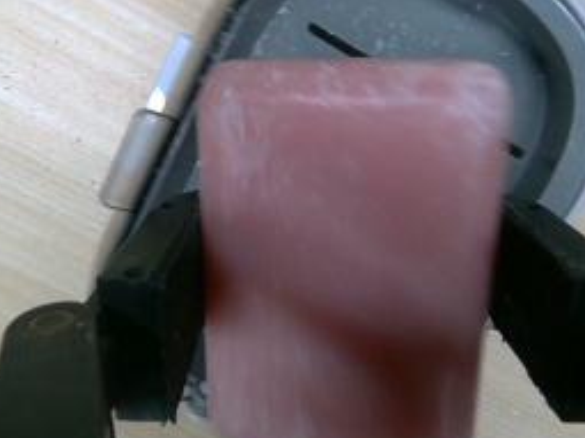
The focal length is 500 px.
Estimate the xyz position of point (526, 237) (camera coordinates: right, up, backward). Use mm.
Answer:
(38, -3, -81)

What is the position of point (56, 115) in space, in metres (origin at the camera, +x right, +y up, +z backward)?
(-0.074, 0.033, -0.157)

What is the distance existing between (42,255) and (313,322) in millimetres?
132

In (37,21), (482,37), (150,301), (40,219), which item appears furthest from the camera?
(40,219)

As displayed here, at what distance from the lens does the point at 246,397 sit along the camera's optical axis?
8.6 centimetres

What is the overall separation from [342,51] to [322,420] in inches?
3.13

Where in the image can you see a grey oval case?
(549, 95)

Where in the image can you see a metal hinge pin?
[143, 138]

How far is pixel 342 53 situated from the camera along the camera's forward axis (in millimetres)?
116

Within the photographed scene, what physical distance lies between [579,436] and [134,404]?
186 millimetres

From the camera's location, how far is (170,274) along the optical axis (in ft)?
0.24

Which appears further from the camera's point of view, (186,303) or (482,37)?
(482,37)

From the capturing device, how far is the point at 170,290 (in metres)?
0.07

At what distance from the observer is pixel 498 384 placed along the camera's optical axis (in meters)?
0.18

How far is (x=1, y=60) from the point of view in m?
0.15

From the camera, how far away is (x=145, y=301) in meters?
0.07

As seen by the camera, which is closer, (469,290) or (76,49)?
(469,290)

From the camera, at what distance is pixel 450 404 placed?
0.269 feet

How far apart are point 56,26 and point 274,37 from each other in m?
0.07
